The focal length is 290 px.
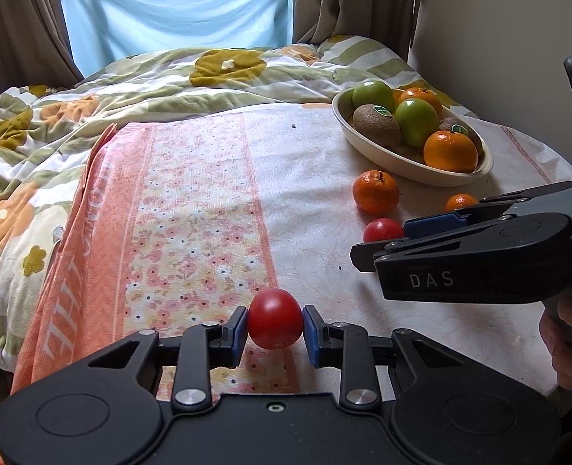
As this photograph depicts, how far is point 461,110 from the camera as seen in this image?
743 mm

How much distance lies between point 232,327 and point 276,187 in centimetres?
16.5

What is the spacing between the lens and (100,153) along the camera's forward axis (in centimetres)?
27.9

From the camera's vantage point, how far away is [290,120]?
1.119ft

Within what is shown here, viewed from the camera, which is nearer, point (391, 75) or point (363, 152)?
point (363, 152)

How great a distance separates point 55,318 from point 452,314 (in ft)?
0.87

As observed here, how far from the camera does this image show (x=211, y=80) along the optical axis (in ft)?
2.69

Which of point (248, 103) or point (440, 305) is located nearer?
point (440, 305)

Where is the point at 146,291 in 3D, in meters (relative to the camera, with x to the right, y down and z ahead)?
(-0.099, 0.041, 0.185)

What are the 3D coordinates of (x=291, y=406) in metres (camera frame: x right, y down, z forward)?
(0.002, 0.040, 0.058)

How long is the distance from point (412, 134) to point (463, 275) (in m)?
0.24

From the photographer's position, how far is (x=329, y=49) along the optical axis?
108.3cm

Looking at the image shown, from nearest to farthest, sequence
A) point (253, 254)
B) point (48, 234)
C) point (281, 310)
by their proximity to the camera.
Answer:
point (281, 310)
point (253, 254)
point (48, 234)

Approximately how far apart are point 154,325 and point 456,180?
28.3 cm

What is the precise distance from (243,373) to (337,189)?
0.18m

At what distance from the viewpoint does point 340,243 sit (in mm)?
220

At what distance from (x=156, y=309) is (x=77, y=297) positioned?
6.1 centimetres

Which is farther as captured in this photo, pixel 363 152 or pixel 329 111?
pixel 329 111

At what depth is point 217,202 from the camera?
0.794 ft

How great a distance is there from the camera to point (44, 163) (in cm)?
60.2

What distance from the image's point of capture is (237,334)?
11.2 cm

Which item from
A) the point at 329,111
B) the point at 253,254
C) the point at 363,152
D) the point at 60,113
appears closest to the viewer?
the point at 253,254

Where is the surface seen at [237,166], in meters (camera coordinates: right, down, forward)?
(-0.047, -0.064, 0.276)
